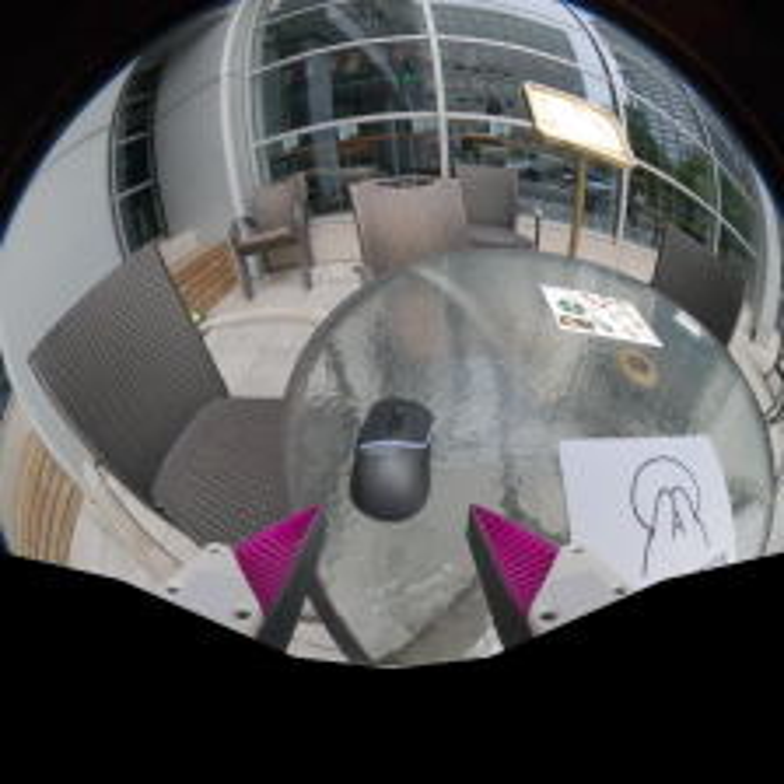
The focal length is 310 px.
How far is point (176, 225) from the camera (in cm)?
227.5
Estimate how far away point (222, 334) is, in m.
1.97
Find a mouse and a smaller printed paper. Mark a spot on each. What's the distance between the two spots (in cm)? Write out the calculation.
Mouse: pixel (393, 460), depth: about 22.6 cm
Smaller printed paper: pixel (603, 316), depth: about 42.0 cm
Difference in the image plane: about 40.2 cm
Depth difference = 42.0 - 22.6 = 19.4 cm
Distance = sqrt(difference in the image plane^2 + depth difference^2) = sqrt(40.2^2 + 19.4^2) = 44.6 cm
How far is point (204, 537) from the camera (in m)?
0.53
